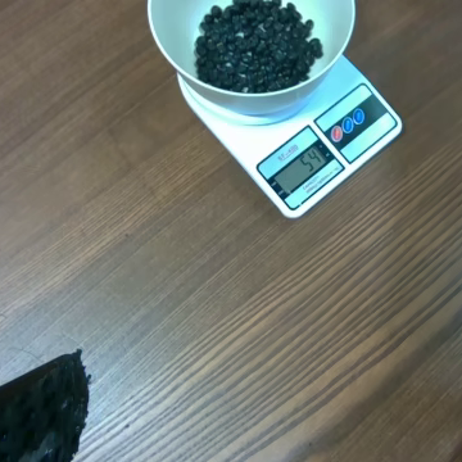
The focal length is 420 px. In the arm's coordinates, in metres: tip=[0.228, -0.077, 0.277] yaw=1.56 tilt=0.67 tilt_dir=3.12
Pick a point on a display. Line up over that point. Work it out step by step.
Display: pixel (309, 161)
Spot straight below the gripper: (284, 338)
Gap right in the image ≈ 0.021 m
Gap up in the image ≈ 0.163 m
Image right, in the arm's axes = (cos(yaw), sin(yaw)) = (cos(1.56), sin(1.56)) = (0.011, 1.000)
Image up, in the arm's axes = (-sin(yaw), cos(yaw)) = (-1.000, 0.011)
Move = gap right × image right + gap up × image up = 0.021 × (0.011, 1.000) + 0.163 × (-1.000, 0.011) = (-0.163, 0.023) m
Target = tip + move = (0.228, -0.077) + (-0.163, 0.023) = (0.065, -0.054) m
Distance to move = √((-0.163)² + 0.023²) = 0.165 m
Lined up before moving (within 0.02 m)? 0.165 ≥ 0.02, so no
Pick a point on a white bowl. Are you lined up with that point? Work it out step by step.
White bowl: pixel (181, 26)
Spot straight below the gripper: (284, 338)
Gap right in the image ≈ -0.097 m
Gap up in the image ≈ 0.274 m
Image right, in the arm's axes = (cos(yaw), sin(yaw)) = (cos(1.56), sin(1.56)) = (0.011, 1.000)
Image up, in the arm's axes = (-sin(yaw), cos(yaw)) = (-1.000, 0.011)
Move = gap right × image right + gap up × image up = -0.097 × (0.011, 1.000) + 0.274 × (-1.000, 0.011) = (-0.275, -0.094) m
Target = tip + move = (0.228, -0.077) + (-0.275, -0.094) = (-0.047, -0.171) m
Distance to move = √((-0.275)² + (-0.094)²) = 0.291 m
Lined up (within 0.02 m)? 0.291 ≥ 0.02, so no
